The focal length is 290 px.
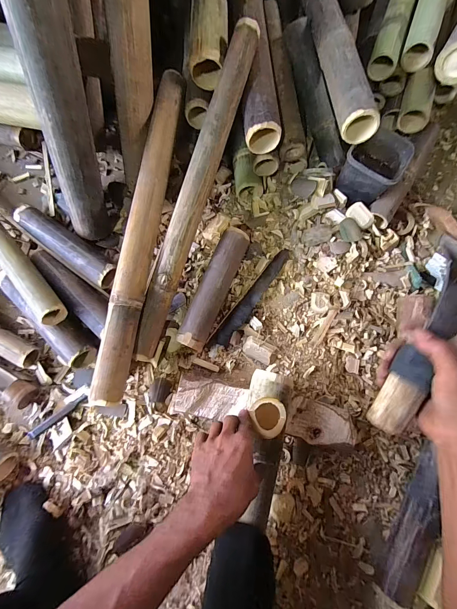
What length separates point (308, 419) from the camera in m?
0.524

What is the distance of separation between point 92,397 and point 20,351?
8.29 inches

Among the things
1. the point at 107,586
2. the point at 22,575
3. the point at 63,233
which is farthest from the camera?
the point at 63,233

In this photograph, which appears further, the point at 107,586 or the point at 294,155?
the point at 294,155

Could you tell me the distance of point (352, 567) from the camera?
496 mm

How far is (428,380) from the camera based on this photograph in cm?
33.7

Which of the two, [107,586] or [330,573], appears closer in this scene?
[107,586]

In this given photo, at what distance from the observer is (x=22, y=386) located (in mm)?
562

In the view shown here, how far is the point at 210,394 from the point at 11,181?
2.334 ft

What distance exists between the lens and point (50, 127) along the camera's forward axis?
46.9cm

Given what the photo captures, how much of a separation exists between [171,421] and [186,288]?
273mm

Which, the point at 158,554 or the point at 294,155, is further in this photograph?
the point at 294,155

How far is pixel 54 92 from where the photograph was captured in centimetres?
43.5

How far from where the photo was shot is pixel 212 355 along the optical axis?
1.923 ft

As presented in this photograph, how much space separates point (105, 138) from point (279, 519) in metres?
0.943

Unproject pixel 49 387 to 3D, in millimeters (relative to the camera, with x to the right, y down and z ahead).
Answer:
(-371, 171, 592)

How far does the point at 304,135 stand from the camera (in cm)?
65.2

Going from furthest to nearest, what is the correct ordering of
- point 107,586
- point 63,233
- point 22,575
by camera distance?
point 63,233, point 22,575, point 107,586

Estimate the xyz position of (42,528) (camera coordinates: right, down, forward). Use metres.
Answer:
(-0.319, 0.383, 0.490)

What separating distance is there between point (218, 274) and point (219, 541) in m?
0.428

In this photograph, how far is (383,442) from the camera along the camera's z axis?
0.548m

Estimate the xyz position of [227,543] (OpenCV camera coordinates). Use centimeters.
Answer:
(-0.2, 34.1, 40.7)

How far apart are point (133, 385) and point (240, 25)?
0.700 meters
